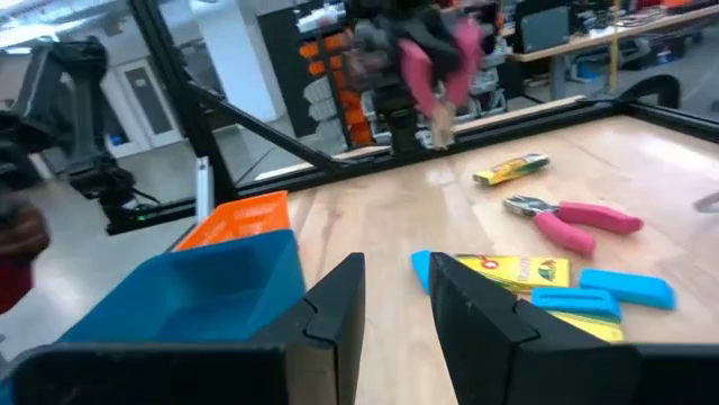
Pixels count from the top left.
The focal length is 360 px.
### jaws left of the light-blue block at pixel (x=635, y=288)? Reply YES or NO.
YES

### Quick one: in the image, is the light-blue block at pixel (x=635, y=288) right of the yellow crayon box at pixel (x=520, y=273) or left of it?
right

